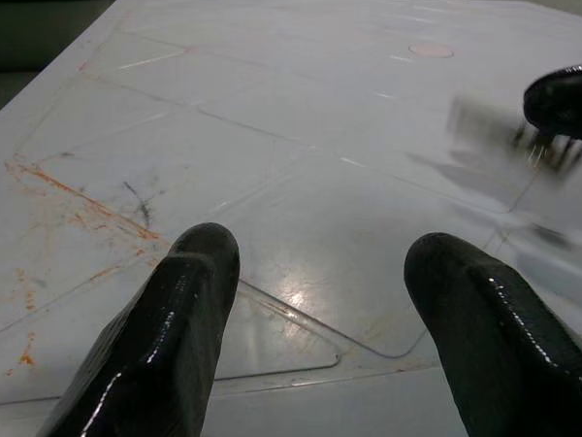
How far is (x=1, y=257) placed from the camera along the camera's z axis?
0.525ft

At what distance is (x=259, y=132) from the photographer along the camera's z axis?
25.3 cm

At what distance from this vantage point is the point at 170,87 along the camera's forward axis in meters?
0.311

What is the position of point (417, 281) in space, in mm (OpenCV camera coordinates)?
(32, 16, 101)

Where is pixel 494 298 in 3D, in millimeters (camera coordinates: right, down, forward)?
(35, 14, 68)

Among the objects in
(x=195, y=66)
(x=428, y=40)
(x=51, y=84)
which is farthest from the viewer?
(x=428, y=40)

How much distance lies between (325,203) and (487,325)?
0.131m

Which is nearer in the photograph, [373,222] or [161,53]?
[373,222]

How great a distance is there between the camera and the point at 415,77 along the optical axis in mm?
354

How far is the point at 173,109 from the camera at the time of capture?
0.914ft

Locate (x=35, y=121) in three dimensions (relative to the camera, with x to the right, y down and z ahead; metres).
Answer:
(-0.166, -0.063, 0.256)

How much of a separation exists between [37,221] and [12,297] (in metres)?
0.045

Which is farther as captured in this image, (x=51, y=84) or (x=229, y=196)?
(x=51, y=84)

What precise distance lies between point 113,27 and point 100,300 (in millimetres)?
423

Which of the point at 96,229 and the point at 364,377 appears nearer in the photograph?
the point at 364,377

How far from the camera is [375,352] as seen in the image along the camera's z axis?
0.132 metres

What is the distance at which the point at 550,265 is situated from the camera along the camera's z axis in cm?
16.5

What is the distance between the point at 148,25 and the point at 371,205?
1.358 ft

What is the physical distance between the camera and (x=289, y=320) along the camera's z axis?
5.54 inches

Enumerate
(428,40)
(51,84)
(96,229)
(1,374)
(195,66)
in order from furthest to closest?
(428,40)
(195,66)
(51,84)
(96,229)
(1,374)

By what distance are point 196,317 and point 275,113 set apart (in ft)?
0.756

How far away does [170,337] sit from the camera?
0.198 ft

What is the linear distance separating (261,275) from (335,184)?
0.246ft
